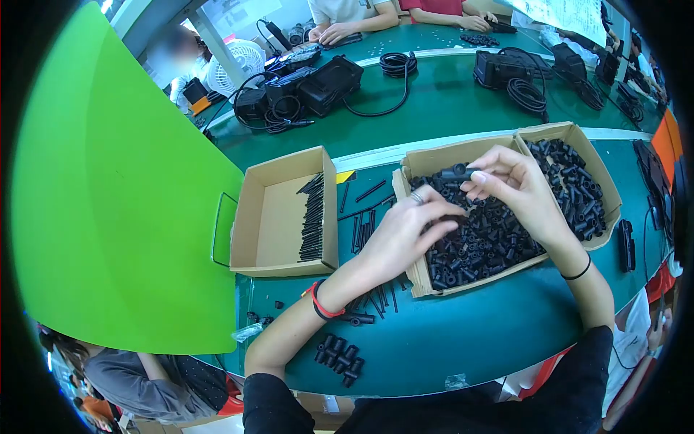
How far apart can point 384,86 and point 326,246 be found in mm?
487

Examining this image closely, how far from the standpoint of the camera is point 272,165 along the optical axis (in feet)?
1.497

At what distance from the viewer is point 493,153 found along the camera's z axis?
0.194m

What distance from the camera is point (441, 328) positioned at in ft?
0.912

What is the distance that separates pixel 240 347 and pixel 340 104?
0.631m

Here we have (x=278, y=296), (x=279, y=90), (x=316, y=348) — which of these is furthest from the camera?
(x=279, y=90)

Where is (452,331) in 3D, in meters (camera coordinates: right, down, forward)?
(0.153, 0.182, 0.275)

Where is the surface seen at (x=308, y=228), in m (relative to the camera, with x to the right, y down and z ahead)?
(-0.076, 0.030, 0.391)

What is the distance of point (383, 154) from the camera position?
0.416 m

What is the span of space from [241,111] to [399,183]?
0.582 m

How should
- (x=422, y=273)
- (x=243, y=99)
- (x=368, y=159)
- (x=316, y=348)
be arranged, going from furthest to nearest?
(x=243, y=99) > (x=368, y=159) > (x=316, y=348) > (x=422, y=273)

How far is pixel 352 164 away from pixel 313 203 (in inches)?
4.18

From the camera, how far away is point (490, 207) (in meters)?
0.303

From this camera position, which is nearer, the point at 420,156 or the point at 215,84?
the point at 420,156

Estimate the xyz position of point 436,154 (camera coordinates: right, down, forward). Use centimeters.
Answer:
(13.1, -8.8, 31.6)

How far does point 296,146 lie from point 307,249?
0.380 m

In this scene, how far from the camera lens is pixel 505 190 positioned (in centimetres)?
17.9

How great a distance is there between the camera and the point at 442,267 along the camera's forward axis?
0.282 m

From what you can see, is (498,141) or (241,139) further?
(241,139)

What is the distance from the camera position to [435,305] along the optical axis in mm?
283

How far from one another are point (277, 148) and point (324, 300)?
21.84 inches

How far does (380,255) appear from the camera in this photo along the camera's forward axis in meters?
0.236

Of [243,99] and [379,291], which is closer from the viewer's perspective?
[379,291]
